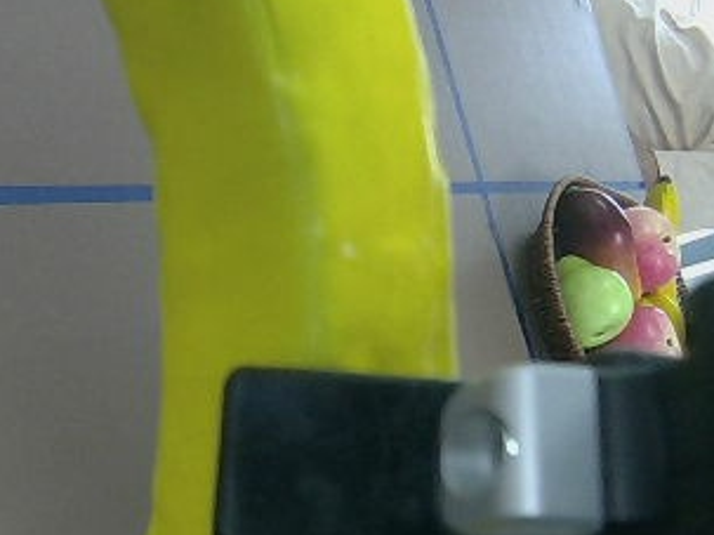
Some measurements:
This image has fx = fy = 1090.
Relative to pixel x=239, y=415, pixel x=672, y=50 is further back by 1704 mm.
